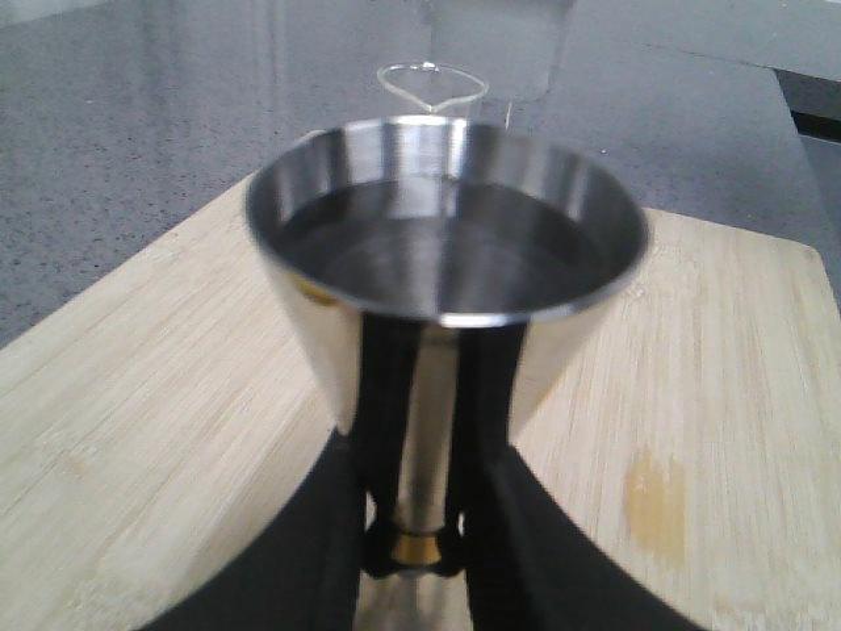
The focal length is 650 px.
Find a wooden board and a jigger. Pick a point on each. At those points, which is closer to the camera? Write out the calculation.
Wooden board: at (164, 420), depth ~ 19.3 cm
Jigger: at (444, 255), depth ~ 10.6 cm
Compare the depths: 10.6 < 19.3
Closer to the camera: jigger
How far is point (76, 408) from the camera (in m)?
0.193
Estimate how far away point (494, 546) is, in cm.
8.0
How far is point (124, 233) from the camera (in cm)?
30.5
